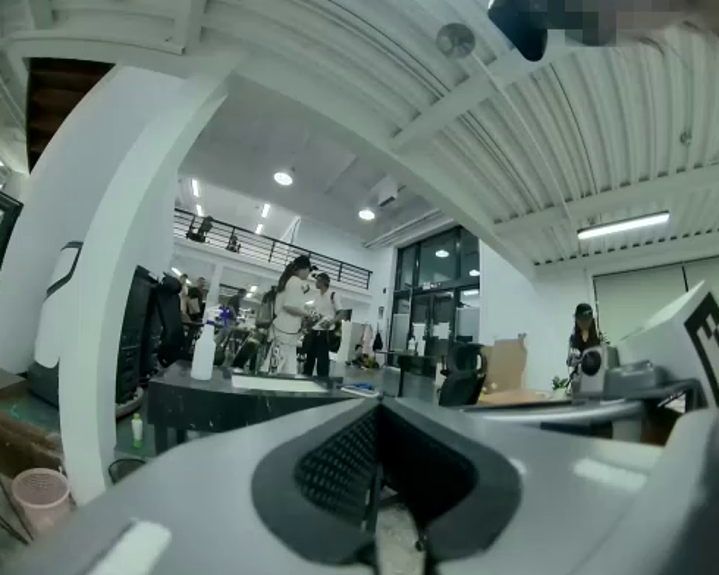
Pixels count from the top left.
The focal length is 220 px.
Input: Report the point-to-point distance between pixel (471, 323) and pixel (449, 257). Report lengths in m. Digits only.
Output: 2.04
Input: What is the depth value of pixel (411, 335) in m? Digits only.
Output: 6.36
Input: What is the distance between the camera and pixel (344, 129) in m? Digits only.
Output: 1.50
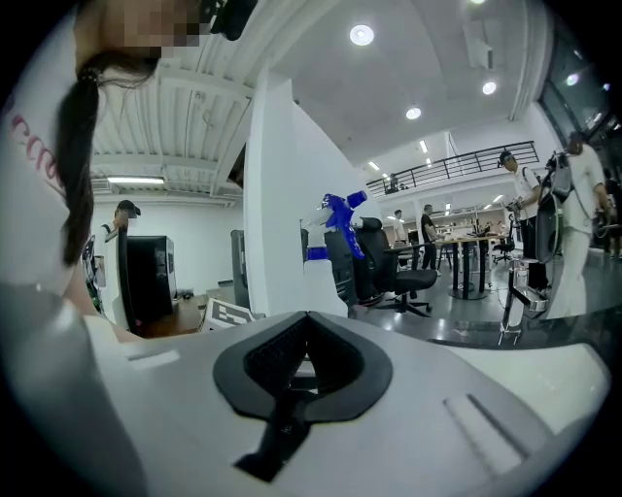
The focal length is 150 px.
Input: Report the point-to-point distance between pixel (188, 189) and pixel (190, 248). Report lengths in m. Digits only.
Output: 1.53
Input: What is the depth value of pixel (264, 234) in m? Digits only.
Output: 0.66
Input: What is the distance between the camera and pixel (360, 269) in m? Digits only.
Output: 1.53
